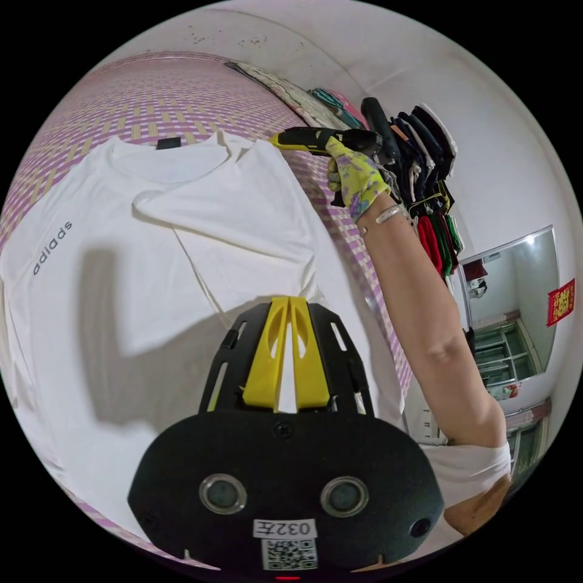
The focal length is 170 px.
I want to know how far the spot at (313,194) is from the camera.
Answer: The depth is 323 mm.
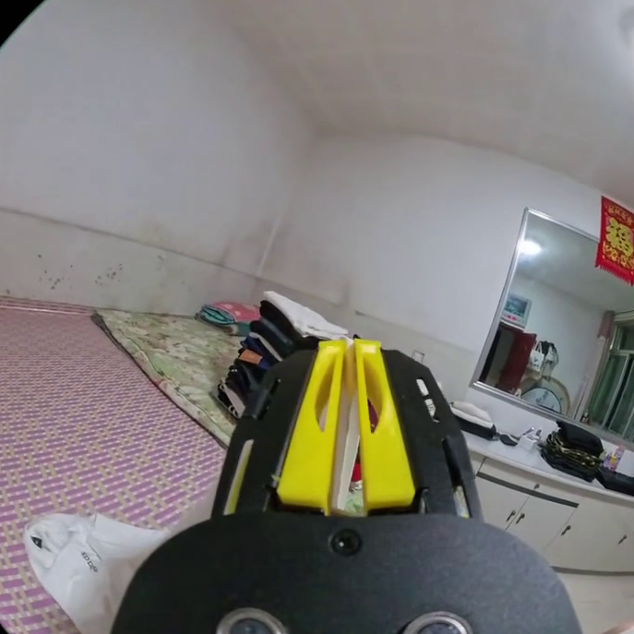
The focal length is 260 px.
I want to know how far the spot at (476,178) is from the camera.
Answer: The depth is 1894 mm.
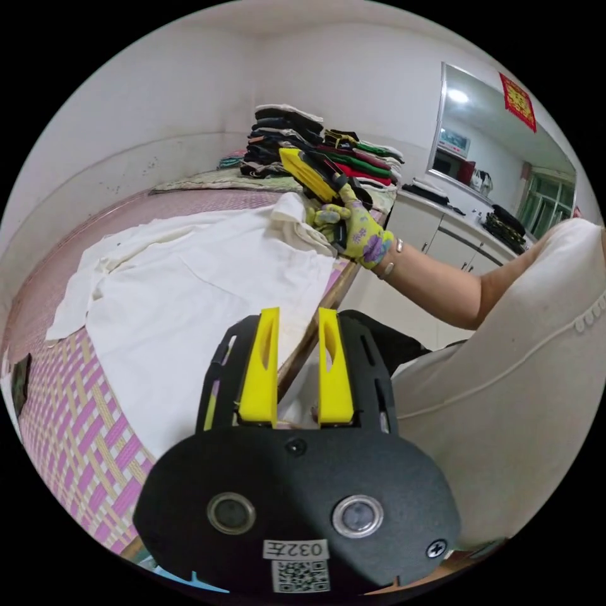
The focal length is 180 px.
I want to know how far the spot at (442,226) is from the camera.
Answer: The depth is 1224 mm.
